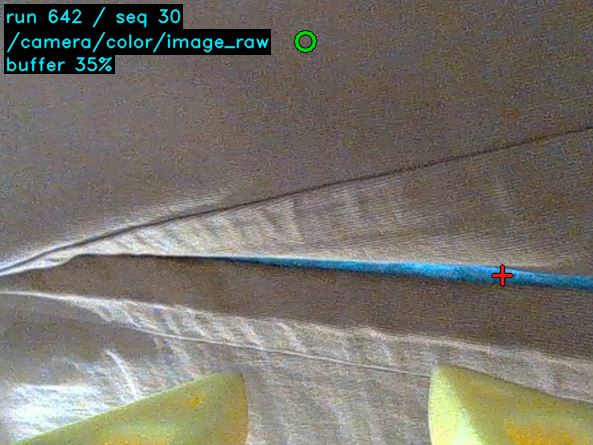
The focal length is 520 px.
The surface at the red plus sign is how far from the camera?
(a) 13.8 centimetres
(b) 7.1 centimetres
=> a
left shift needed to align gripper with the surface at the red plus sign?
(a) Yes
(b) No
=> b
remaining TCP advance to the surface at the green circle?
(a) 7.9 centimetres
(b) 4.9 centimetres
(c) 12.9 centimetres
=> a
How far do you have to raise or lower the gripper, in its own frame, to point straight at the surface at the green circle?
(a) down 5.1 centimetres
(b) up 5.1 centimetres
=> b
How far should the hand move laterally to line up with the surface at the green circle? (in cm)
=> left 0.8 centimetres
